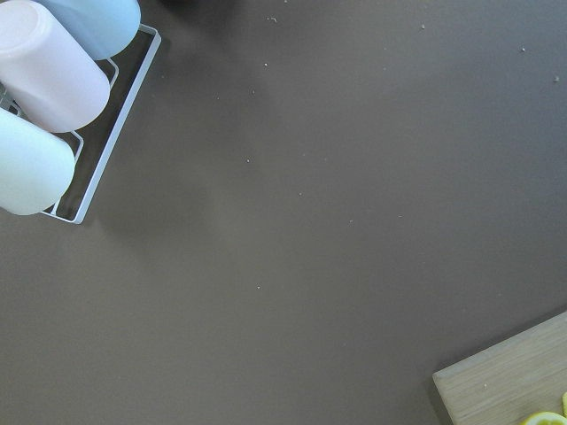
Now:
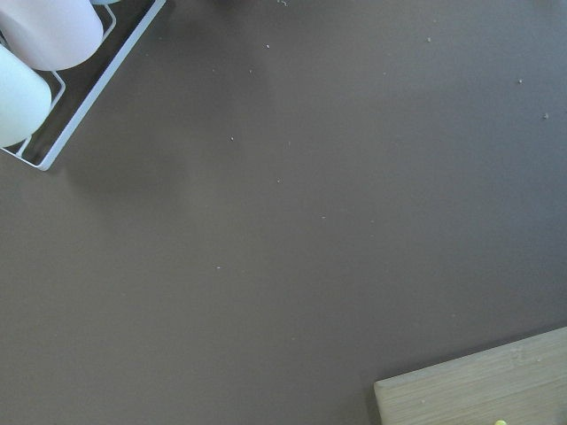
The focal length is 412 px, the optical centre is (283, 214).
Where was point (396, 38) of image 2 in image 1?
[390, 31]
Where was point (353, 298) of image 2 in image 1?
[396, 295]
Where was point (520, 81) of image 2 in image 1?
[522, 48]
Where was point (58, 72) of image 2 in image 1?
[75, 130]
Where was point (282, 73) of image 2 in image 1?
[284, 88]
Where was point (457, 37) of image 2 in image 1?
[451, 17]
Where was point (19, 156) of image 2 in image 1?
[53, 214]
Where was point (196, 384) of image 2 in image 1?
[257, 405]
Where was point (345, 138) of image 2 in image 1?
[358, 139]
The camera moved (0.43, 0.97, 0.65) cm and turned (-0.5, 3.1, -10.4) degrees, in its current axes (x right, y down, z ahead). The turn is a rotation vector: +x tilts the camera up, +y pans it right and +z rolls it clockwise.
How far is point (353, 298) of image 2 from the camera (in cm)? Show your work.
In image 1: (396, 295)
Lens distortion: small
Corrected for the turn = (396, 295) rotated by (0.5, -3.1, 10.4) degrees = (356, 307)
Parallax in y = 307 - 298 = 9 px, too small to triangulate
Depth ≈ 41.5 cm
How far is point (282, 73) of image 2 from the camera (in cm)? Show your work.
In image 1: (284, 88)
Lens distortion: small
Corrected for the turn = (284, 88) rotated by (0.5, -3.1, 10.4) degrees = (285, 84)
Parallax in y = 84 - 73 = 11 px
Pixels from centre = 84 - 214 = -130 px
Depth = (focal length * move down - pixels from centre * move ahead) / parallax = (412 * 0.97 - (-130) * 0.65) / 11 = (399.64 - (-84.5)) / 11 = 484.14 / 11 = 44.0 cm
